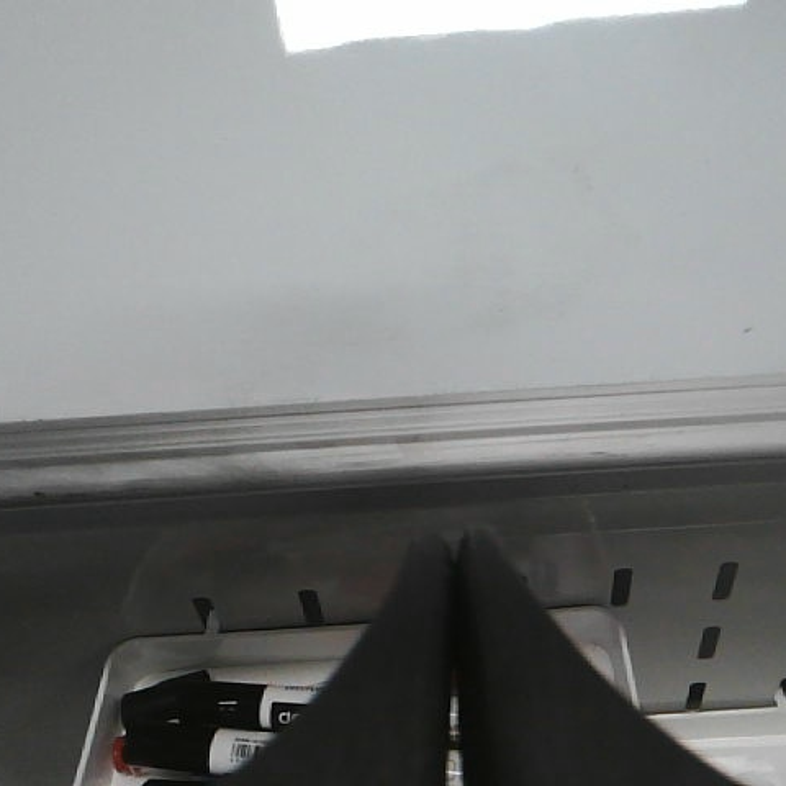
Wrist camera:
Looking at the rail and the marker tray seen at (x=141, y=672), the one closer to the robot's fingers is the rail.
